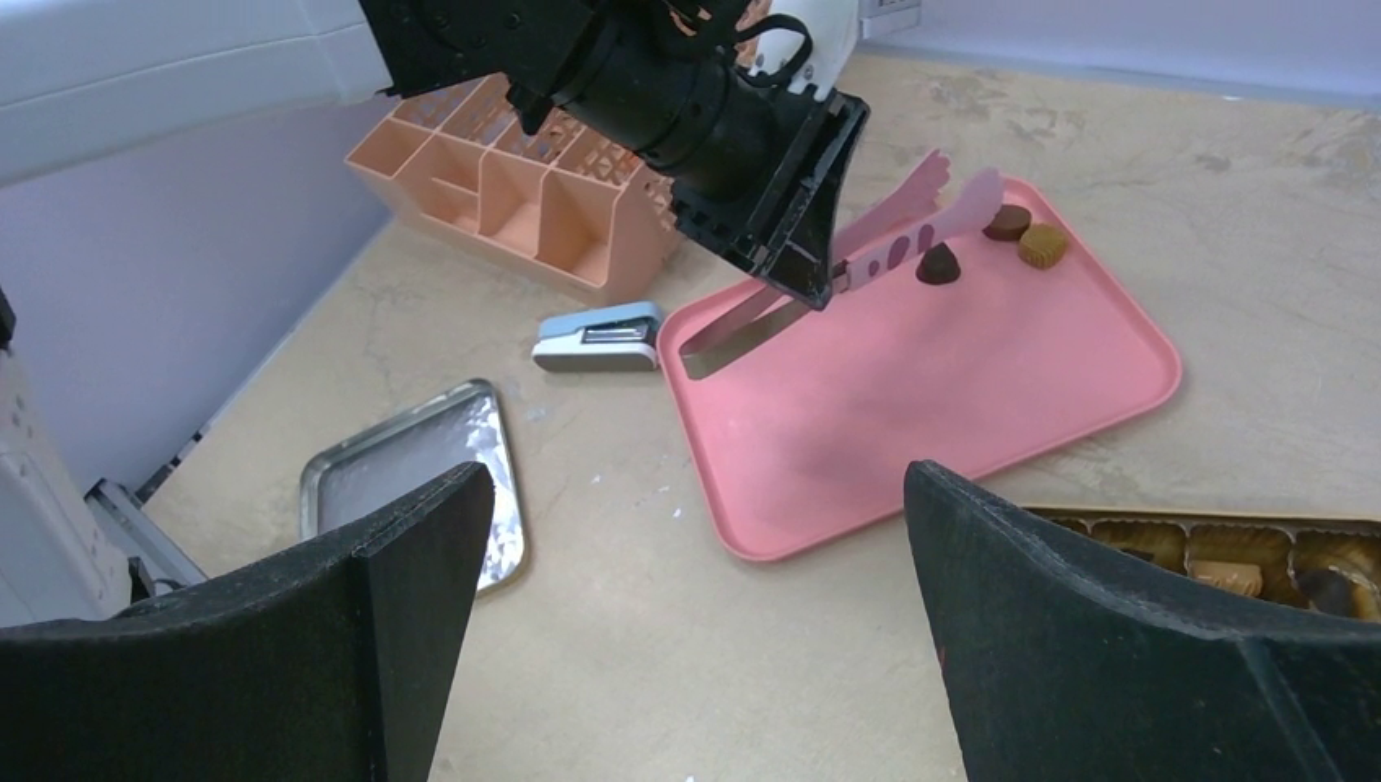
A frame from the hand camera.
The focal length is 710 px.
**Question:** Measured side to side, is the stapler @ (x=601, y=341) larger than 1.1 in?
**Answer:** yes

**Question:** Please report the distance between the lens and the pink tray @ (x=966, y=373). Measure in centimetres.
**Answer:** 47.3 cm

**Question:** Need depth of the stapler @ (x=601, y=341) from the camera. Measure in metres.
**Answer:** 0.549 m

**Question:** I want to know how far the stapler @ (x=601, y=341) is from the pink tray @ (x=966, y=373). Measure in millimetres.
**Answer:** 267 mm

